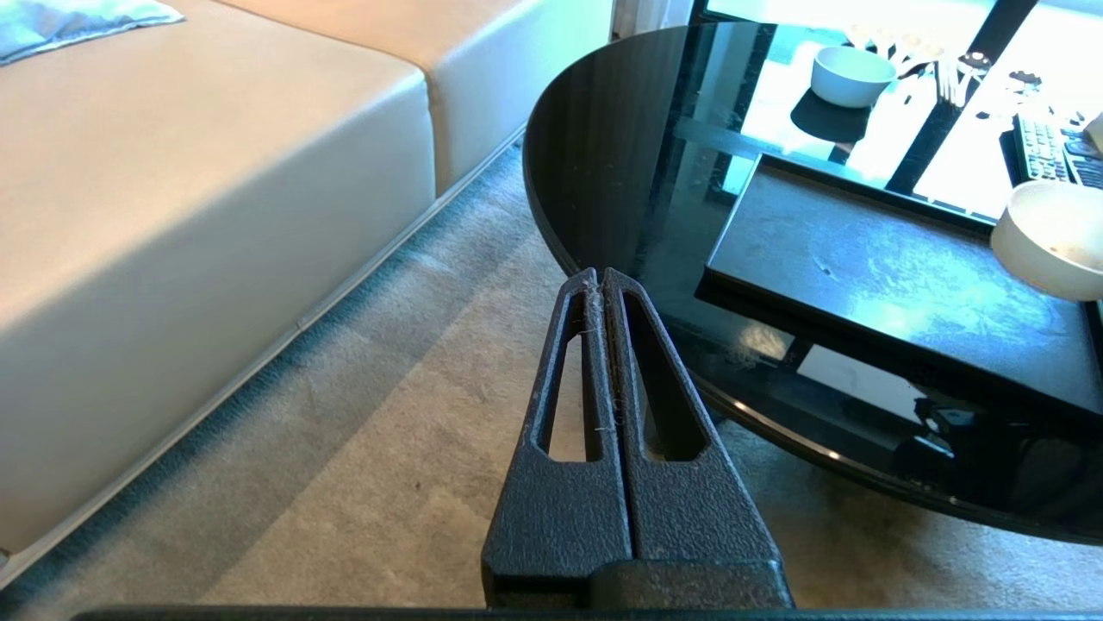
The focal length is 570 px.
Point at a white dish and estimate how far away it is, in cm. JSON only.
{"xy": [851, 72], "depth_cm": 88.0}
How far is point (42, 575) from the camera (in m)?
0.753
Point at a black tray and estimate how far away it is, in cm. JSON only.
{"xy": [863, 268], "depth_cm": 57.3}
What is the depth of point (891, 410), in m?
0.461
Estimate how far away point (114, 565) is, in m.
0.764
